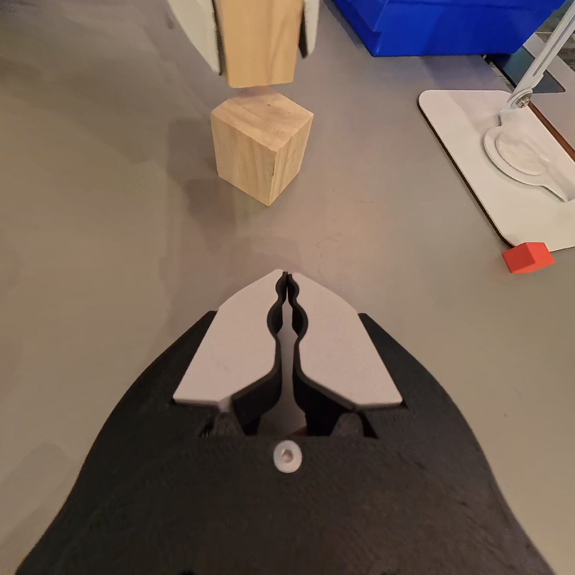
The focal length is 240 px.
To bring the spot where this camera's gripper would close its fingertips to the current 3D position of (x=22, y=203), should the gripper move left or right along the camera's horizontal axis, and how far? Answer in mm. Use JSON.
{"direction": "left", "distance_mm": 180}

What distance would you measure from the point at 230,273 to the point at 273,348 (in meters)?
0.102

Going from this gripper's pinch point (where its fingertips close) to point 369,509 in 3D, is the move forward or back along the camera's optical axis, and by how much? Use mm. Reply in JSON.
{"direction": "back", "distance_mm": 102}

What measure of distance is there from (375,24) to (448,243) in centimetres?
26.3

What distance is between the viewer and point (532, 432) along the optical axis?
164 mm

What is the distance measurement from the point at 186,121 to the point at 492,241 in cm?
29.9

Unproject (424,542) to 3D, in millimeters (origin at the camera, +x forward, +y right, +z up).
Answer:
(40, 23, -42)

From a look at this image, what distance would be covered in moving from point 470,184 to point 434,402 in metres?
0.267

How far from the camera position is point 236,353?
78 millimetres

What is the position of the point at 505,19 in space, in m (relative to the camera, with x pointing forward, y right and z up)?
(0.314, 0.283, 0.348)

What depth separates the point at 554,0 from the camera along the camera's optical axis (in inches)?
12.23

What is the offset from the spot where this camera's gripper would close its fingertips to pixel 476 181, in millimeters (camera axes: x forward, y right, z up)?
(101, 192, 101)

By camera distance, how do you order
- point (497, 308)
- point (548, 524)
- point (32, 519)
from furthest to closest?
point (497, 308)
point (548, 524)
point (32, 519)

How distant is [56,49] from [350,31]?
33.3 centimetres

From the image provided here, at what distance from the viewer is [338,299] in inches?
4.09

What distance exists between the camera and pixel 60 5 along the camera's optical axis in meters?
0.242

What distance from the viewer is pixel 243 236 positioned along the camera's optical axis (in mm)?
183

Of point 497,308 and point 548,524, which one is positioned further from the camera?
point 497,308

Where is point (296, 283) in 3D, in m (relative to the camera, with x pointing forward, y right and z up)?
(0.115, 0.004, 0.002)

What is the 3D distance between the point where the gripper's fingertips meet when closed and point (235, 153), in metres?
0.097

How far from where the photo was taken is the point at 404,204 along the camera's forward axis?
22.2 centimetres

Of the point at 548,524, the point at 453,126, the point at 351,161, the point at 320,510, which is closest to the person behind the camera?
the point at 320,510

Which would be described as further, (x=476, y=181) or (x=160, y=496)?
(x=476, y=181)

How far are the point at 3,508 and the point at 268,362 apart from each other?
0.150 meters

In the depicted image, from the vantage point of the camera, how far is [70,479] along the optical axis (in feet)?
0.386

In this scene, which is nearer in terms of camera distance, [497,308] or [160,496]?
[160,496]

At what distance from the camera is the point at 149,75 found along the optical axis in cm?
22.7
